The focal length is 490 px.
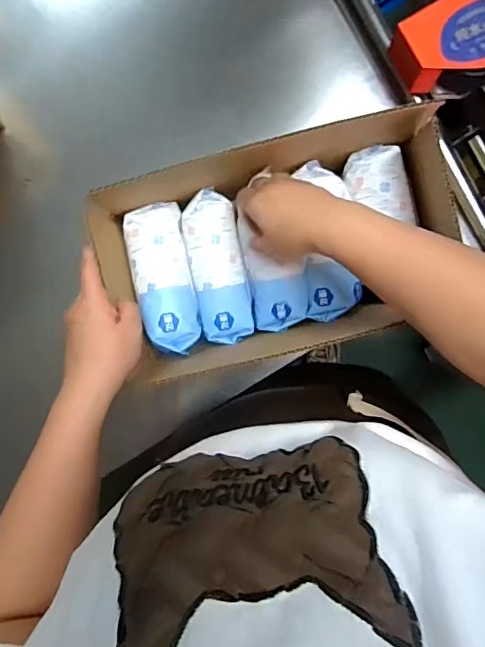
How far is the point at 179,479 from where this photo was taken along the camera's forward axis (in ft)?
0.93

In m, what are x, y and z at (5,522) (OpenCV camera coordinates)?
(-0.187, 0.156, 0.389)

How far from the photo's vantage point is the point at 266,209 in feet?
1.42

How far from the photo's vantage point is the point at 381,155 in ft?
1.71

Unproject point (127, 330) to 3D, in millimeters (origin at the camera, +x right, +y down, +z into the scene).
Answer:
(-100, 6, 428)

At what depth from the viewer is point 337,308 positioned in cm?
53.4

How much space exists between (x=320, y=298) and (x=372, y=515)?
315 millimetres

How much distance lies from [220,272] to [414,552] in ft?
1.19

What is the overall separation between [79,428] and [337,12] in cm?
58.8

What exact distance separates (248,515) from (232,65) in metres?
0.64

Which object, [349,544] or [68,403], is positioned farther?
[68,403]

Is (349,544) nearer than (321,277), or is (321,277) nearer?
(349,544)

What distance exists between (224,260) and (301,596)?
36.7 cm

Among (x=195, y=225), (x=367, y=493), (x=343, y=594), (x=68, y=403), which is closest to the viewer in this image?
(x=343, y=594)

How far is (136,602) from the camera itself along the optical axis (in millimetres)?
230

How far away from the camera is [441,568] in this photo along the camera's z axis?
21.6 cm

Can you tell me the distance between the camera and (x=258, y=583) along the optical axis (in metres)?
0.23

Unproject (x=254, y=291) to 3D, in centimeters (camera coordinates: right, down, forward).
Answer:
(1.4, -3.6, 55.0)

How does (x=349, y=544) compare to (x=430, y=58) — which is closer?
(x=349, y=544)

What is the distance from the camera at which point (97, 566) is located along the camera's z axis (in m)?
0.25

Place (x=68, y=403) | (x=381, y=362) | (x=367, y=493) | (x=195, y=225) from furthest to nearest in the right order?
1. (x=381, y=362)
2. (x=195, y=225)
3. (x=68, y=403)
4. (x=367, y=493)

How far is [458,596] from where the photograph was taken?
0.675 feet

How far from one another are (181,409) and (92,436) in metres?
0.22
